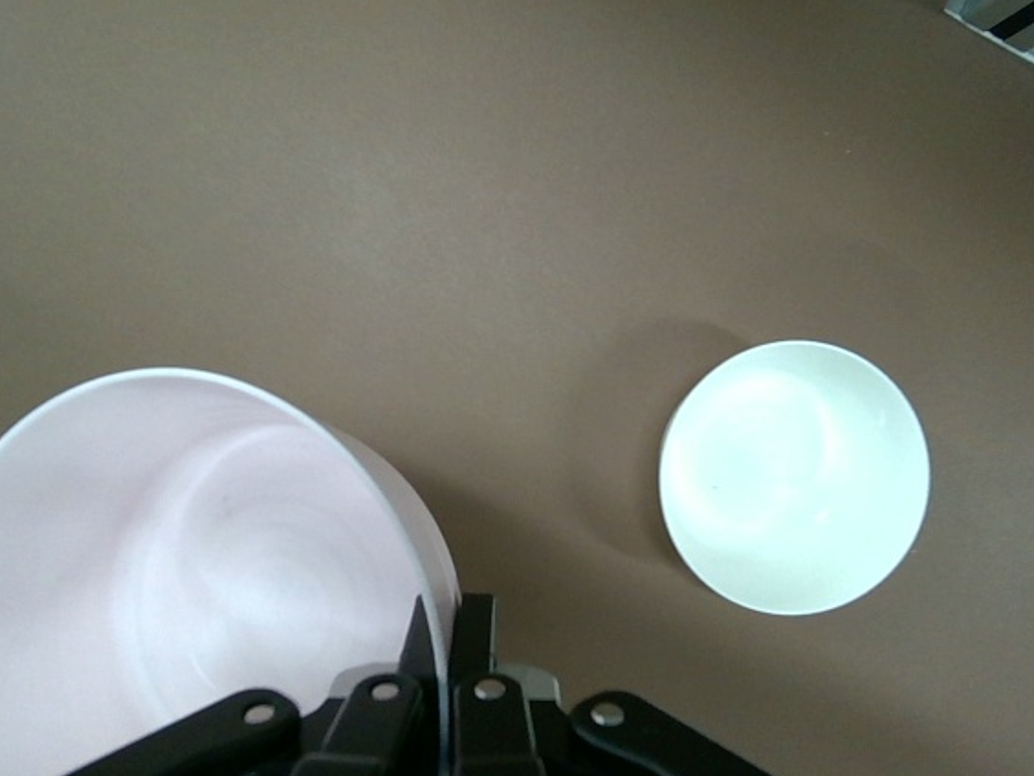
With the gripper opened to 90 mm, will the white bowl @ (792, 455) fit between the fingers? (yes/no)
Answer: no
How far back from the lens is the white bowl @ (792, 455)? (Unit: mm) Roughly is fine. Answer in a sentence.
Answer: The white bowl @ (792, 455) has a depth from the camera of 334 mm.
